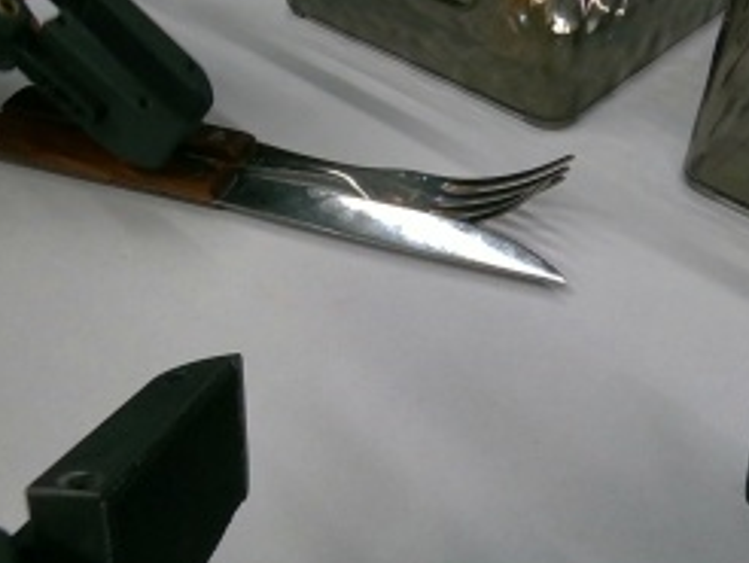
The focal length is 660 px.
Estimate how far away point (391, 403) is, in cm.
15.7
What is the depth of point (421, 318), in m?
0.173
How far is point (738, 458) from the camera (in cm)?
14.4
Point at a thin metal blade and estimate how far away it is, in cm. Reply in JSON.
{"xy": [363, 220], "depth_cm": 19.6}
